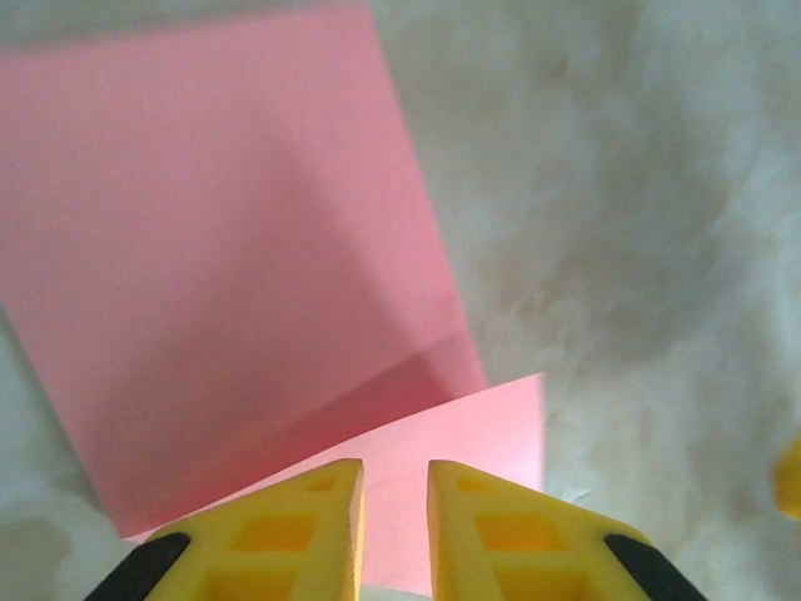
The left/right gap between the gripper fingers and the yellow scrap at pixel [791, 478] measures eleven centimetres to the right.
